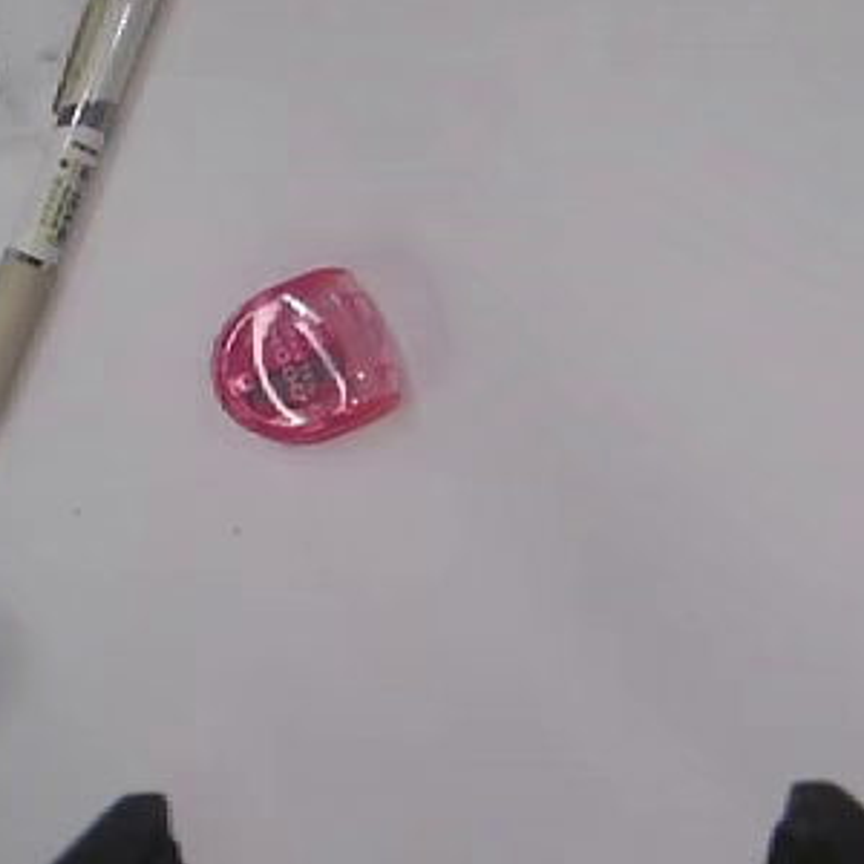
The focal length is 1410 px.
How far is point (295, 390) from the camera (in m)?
0.32
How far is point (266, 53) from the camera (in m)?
0.34
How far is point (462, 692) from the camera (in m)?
0.34
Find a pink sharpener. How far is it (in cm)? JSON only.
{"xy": [312, 355], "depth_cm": 32.4}
